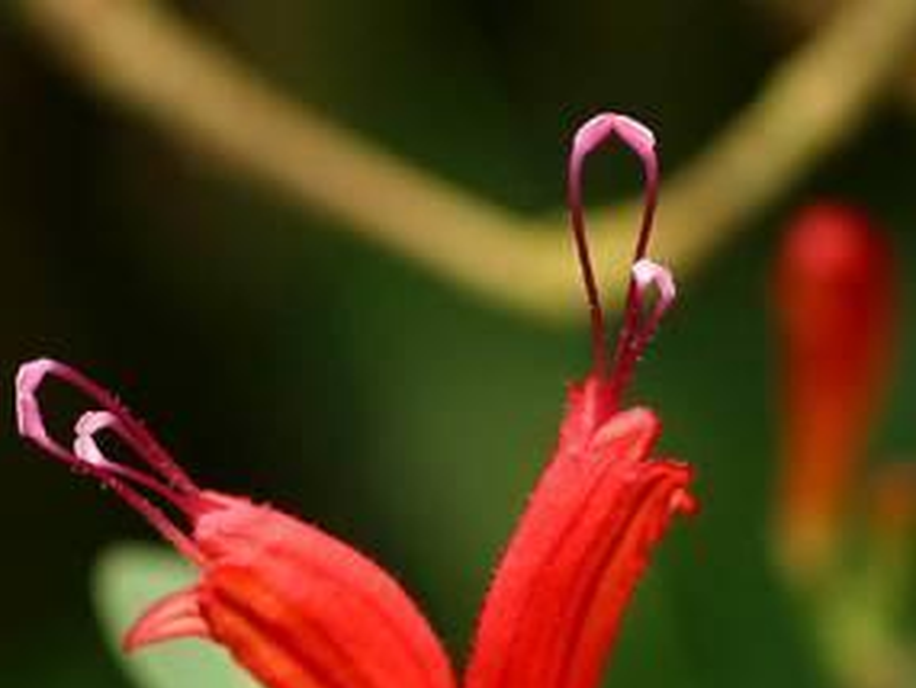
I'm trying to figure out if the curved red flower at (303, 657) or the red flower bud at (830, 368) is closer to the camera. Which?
The curved red flower is nearer the lens.
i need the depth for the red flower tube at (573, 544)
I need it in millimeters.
I'd estimate 183 millimeters.
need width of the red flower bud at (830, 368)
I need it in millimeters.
roughly 6 millimeters
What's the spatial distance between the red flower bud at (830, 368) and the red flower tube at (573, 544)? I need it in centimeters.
They're about 6.6 centimeters apart.
